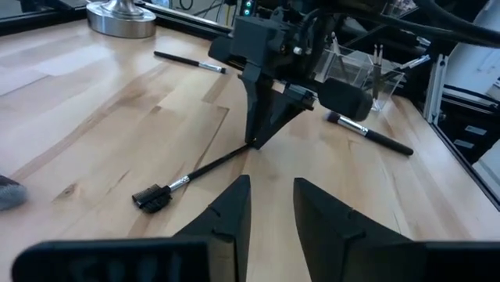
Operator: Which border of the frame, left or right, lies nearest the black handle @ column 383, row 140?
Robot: Right
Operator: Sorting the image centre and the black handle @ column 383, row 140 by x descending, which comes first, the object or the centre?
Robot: The object
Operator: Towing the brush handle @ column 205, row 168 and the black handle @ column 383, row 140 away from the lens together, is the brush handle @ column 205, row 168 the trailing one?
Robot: Yes
